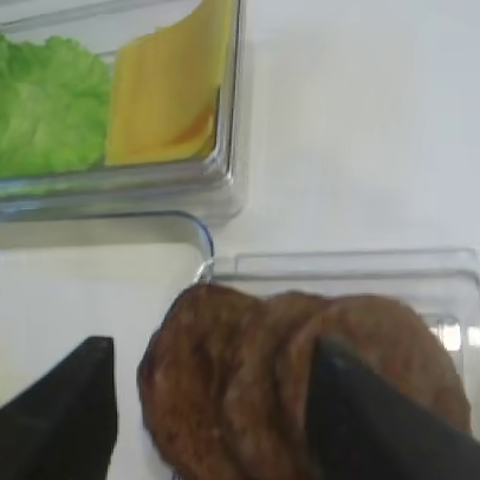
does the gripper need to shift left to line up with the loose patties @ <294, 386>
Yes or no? No
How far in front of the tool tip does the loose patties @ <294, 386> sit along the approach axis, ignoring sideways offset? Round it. 11 cm
